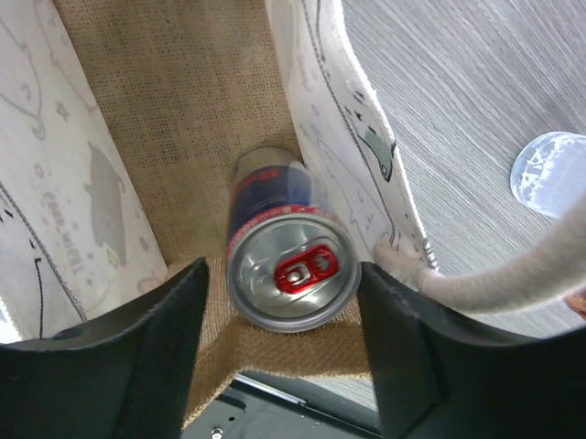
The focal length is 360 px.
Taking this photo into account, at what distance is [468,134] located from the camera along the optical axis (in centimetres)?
27.5

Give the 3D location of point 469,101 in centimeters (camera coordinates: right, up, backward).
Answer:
(13.0, 8.9, -26.4)

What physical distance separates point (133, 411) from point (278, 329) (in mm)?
65

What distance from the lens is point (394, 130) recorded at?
263 millimetres

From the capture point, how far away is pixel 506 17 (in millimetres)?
244

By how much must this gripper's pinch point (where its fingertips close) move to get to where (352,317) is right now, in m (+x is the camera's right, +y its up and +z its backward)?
(0.028, -0.022, -0.001)

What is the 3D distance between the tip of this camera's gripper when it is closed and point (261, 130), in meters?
0.126

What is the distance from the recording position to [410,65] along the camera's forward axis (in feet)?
0.805

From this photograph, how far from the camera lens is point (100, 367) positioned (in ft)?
0.203

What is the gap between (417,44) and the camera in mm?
241

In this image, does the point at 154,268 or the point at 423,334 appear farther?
the point at 154,268

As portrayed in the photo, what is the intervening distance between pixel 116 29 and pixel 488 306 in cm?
23.1

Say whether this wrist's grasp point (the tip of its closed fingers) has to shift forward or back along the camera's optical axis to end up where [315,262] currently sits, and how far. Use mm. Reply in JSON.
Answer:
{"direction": "back", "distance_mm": 18}

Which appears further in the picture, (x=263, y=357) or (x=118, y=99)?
(x=118, y=99)

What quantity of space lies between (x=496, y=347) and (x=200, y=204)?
9.01 inches

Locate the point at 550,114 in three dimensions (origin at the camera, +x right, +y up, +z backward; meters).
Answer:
(0.203, 0.085, -0.281)

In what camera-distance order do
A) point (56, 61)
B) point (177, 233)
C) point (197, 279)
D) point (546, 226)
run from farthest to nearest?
point (546, 226) > point (177, 233) > point (56, 61) > point (197, 279)

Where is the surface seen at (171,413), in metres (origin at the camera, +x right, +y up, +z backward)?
(-0.034, -0.054, -0.100)

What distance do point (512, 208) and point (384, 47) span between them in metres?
0.184

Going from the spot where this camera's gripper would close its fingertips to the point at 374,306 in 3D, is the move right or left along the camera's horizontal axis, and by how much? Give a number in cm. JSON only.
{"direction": "right", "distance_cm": 3.0}

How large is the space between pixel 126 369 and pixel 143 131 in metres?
0.191

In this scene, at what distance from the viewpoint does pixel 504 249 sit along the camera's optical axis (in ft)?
1.081

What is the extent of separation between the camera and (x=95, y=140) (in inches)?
7.85

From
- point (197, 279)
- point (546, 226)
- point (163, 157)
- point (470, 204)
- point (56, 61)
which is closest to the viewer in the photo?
point (197, 279)

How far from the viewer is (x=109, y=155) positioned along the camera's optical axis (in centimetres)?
21.3

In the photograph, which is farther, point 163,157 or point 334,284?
point 163,157

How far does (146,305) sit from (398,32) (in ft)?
0.758
